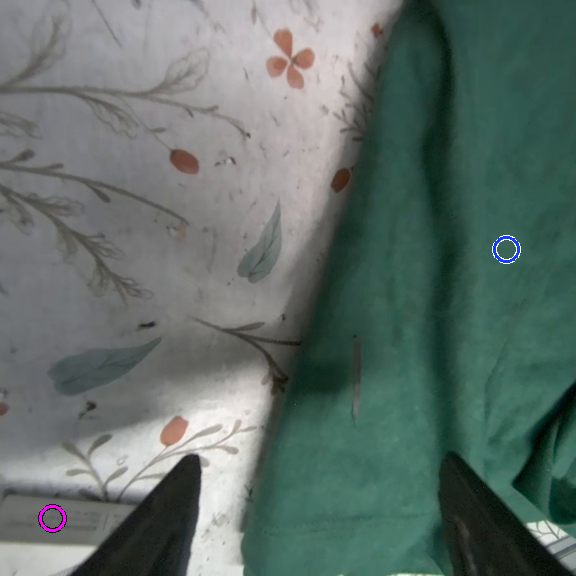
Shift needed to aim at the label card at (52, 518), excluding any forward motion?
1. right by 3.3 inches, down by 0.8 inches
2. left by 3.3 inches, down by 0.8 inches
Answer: 2
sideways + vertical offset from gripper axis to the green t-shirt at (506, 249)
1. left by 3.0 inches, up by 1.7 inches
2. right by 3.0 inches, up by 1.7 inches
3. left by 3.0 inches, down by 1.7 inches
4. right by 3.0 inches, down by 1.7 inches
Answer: 2
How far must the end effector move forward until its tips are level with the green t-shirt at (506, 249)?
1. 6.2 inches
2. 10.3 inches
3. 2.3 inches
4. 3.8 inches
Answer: 3
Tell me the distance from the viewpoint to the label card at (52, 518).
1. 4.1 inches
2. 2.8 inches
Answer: 1
